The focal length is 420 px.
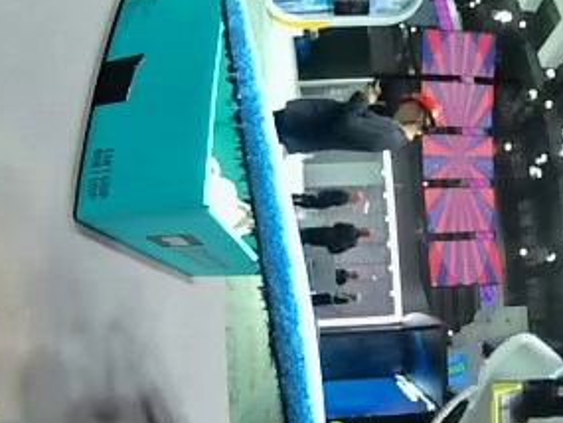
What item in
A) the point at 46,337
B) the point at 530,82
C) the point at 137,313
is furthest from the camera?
the point at 530,82

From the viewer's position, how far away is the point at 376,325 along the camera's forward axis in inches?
224.30

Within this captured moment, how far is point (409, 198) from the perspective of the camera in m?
6.046

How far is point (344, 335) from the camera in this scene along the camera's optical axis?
5.671 metres

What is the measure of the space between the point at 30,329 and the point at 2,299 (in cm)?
4.1

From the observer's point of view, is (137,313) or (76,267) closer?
(76,267)

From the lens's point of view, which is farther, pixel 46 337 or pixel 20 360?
pixel 46 337

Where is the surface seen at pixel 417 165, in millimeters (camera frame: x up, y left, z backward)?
(740, -2034, -6086)

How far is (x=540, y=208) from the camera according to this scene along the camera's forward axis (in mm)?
5187

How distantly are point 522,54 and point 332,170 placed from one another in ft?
11.549

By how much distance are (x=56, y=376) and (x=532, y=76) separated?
656.3cm

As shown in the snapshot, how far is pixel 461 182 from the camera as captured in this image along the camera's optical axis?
592.9 centimetres

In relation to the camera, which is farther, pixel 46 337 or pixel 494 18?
pixel 494 18

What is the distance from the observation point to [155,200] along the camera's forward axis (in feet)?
1.204

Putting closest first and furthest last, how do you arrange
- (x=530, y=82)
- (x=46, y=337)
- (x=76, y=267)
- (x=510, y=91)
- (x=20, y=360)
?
(x=20, y=360) → (x=46, y=337) → (x=76, y=267) → (x=530, y=82) → (x=510, y=91)

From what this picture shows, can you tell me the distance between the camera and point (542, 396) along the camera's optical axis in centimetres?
22.4

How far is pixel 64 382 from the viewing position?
0.321m

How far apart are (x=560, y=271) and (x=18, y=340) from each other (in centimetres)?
592.6

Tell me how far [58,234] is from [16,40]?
0.179 metres

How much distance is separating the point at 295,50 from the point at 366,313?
438.9 cm

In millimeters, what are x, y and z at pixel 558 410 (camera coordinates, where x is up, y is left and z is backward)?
(-130, -185, -213)

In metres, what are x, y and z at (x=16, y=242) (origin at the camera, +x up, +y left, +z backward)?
(-0.016, 0.214, -0.288)

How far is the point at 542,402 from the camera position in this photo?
22.2 cm
